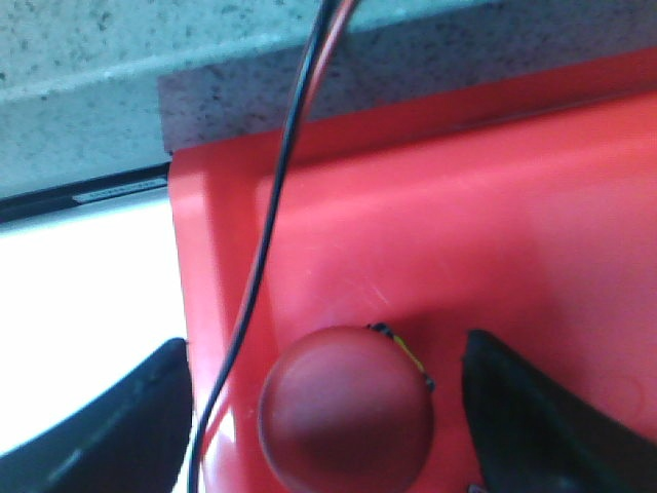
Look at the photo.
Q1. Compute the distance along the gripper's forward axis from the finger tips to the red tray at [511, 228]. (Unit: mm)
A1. 82 mm.

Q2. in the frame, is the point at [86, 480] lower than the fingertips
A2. Yes.

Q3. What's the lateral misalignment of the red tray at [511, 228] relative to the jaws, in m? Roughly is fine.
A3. Right: 0.07 m.

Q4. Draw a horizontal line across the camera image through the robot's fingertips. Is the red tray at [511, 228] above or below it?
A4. Above.

